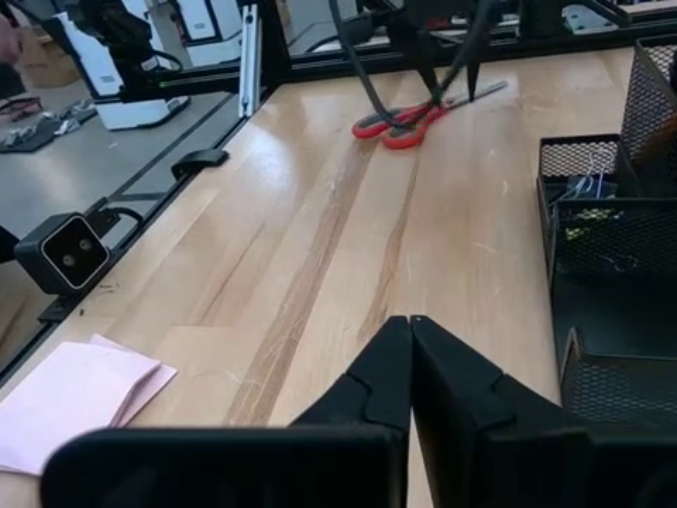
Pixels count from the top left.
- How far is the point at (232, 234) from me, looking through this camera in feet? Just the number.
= 1.2
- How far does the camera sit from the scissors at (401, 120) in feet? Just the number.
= 1.5
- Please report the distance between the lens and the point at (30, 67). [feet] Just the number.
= 12.0
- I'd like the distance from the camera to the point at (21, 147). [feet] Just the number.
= 10.2
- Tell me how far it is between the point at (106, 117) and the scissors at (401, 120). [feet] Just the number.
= 10.4
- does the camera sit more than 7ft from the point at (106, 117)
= Yep.
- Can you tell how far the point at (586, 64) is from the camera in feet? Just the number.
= 1.6
